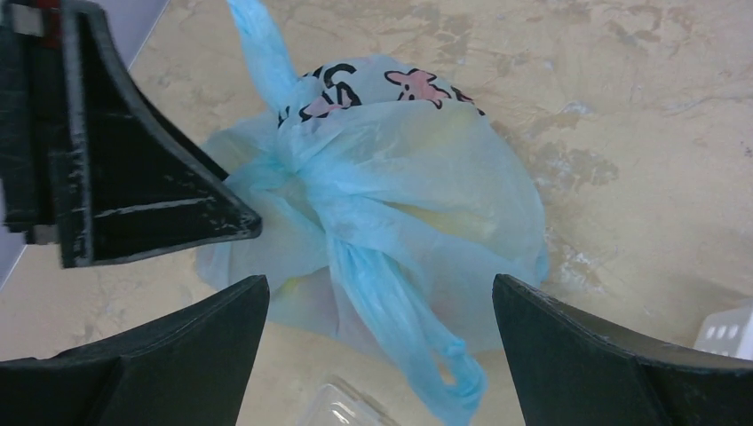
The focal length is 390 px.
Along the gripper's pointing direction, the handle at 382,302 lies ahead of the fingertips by 1.3 centimeters.
